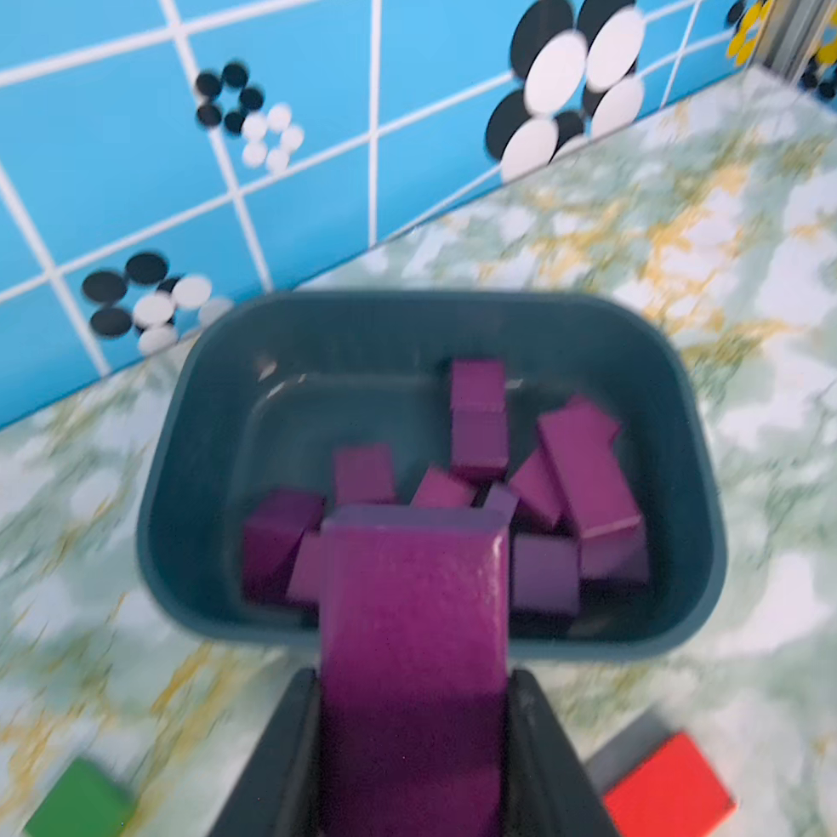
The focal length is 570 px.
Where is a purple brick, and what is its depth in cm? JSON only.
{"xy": [412, 612], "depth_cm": 8.5}
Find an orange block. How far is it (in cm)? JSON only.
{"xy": [667, 803], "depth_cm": 22.7}
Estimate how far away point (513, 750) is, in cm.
8.2
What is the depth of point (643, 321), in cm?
28.4
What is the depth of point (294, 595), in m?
0.260
